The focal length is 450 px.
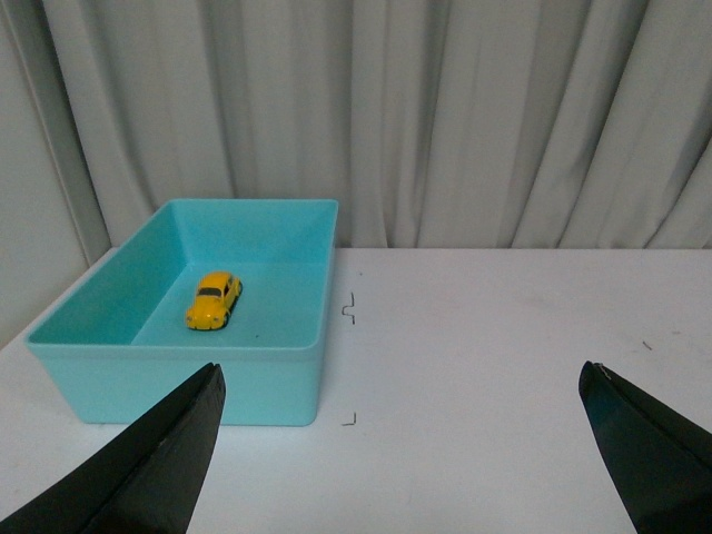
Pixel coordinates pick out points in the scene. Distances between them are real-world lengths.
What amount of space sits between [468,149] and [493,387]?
31.1cm

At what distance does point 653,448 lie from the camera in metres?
0.079

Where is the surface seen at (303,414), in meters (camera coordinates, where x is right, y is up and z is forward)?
(-0.047, -0.126, 0.397)

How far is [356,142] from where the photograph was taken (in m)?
0.578

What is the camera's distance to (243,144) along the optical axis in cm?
59.4

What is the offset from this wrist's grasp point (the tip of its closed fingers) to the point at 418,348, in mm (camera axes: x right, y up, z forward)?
(63, -64, 400)

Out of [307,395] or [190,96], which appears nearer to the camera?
[307,395]

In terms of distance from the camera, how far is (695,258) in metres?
0.699

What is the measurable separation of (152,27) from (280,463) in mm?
501

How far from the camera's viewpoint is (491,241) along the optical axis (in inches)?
25.87

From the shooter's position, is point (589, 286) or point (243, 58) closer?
point (243, 58)

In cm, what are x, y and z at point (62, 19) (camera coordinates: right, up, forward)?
(-33.2, 28.8, 49.9)

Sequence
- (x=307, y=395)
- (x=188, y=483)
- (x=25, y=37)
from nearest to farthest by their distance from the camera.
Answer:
(x=188, y=483), (x=307, y=395), (x=25, y=37)

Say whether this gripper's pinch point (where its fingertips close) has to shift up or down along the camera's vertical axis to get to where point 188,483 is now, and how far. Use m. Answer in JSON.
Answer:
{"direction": "down", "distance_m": 0.019}

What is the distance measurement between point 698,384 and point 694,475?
1.640 ft

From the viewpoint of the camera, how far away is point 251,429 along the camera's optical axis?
40.5cm

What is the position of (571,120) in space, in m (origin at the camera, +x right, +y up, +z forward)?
(0.278, 0.197, 0.569)

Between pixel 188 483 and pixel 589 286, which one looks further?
pixel 589 286

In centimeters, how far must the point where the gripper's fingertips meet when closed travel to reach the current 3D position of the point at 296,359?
25.6

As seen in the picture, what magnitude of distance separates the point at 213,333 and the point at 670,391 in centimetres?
49.8

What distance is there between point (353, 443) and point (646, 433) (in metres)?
0.341

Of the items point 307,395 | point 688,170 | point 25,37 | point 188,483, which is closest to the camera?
point 188,483

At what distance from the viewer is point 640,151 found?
0.589 m

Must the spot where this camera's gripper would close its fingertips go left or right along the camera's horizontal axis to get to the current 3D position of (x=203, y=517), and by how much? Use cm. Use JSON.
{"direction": "left", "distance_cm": 12.5}

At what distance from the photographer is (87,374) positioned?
36.4 cm

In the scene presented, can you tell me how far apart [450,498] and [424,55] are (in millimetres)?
473

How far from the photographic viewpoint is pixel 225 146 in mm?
586
